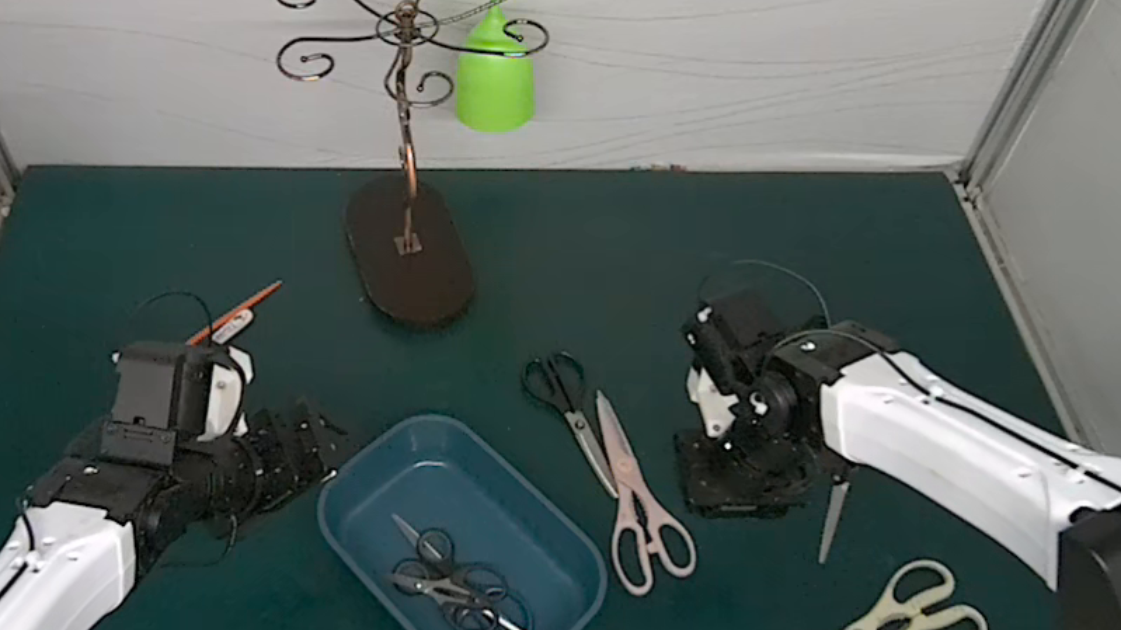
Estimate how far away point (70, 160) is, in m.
1.232
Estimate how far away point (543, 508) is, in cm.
89.4
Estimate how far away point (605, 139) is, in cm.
122.6
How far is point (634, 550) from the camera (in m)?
0.930
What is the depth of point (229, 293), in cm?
111.8
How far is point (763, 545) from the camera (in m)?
0.936
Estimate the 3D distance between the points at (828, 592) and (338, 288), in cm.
57.0
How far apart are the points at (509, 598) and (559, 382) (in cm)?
23.6
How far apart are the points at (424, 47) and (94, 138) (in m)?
0.510
